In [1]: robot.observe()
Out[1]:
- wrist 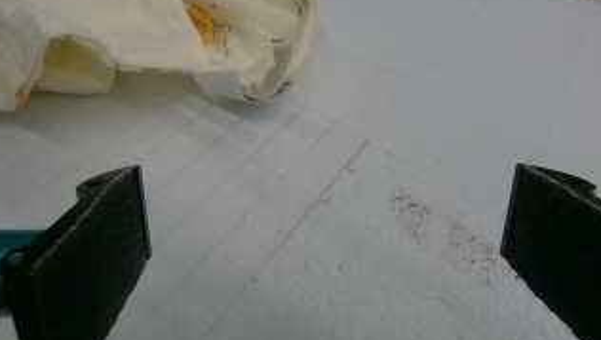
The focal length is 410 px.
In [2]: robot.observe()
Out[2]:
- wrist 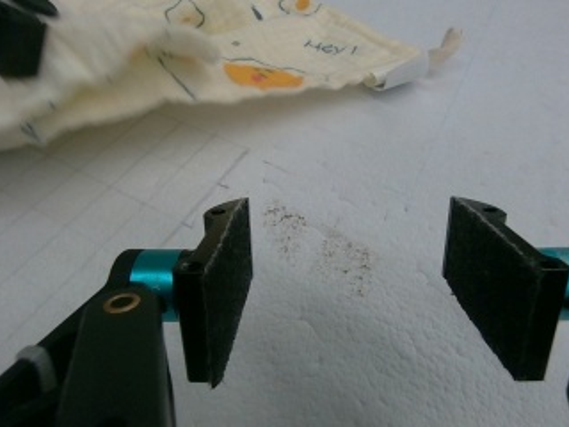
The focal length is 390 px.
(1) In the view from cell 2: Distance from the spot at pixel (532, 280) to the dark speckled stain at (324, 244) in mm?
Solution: 91 mm
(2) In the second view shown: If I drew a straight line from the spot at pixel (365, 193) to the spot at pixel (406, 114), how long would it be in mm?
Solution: 59 mm
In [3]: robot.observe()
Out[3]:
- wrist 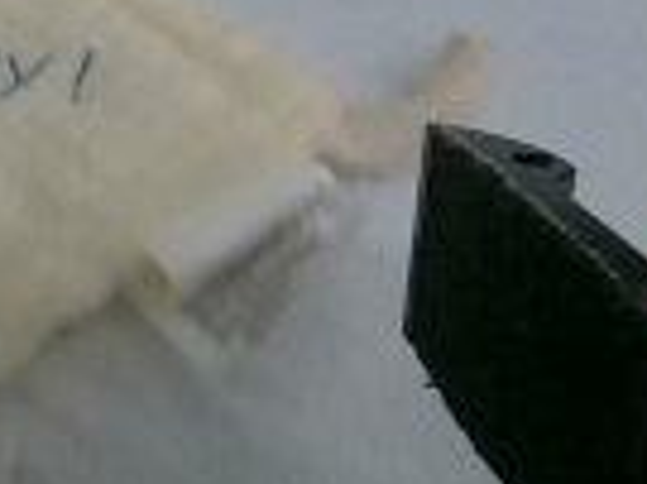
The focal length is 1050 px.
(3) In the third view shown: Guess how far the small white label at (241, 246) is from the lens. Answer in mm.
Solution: 148 mm
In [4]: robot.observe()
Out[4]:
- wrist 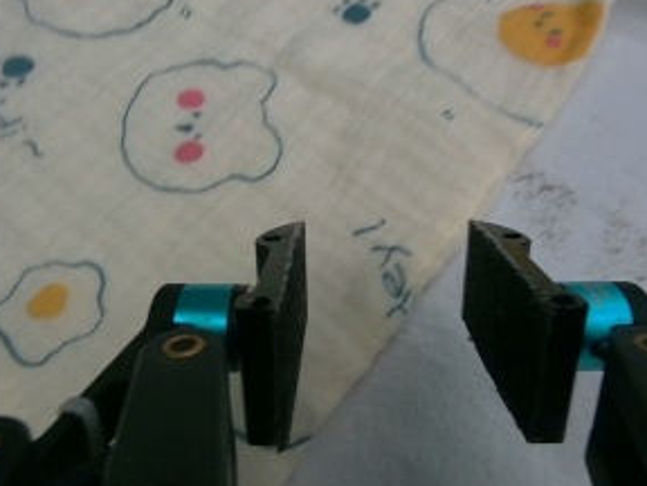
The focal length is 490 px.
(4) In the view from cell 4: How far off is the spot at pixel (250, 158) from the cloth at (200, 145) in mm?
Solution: 16 mm
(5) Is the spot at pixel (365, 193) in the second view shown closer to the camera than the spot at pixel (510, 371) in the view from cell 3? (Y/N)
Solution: N
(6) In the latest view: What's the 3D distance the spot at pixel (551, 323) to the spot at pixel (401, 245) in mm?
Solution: 63 mm
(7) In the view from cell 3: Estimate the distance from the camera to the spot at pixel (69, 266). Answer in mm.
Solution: 143 mm
